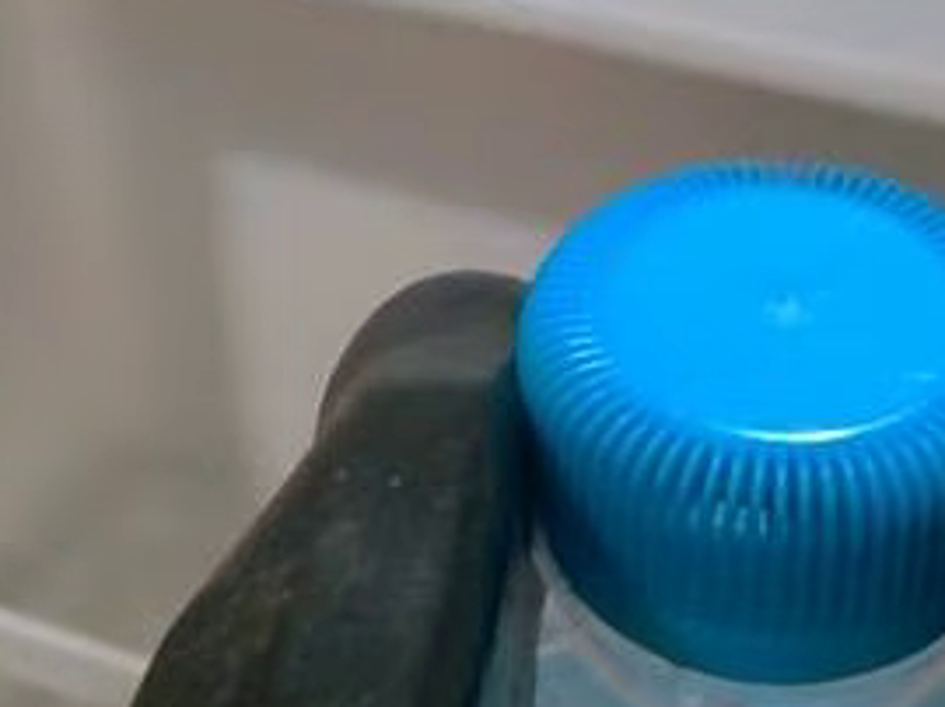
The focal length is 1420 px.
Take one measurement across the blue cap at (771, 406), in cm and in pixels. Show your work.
Actual size ≈ 3.2 cm
Opposite edges: (711, 672), (825, 170)
Size in the image = √((825 - 711)² + (672 - 170)²) = 515 px
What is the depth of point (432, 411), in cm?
7.3
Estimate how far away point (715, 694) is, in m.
0.080
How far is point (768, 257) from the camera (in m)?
0.084
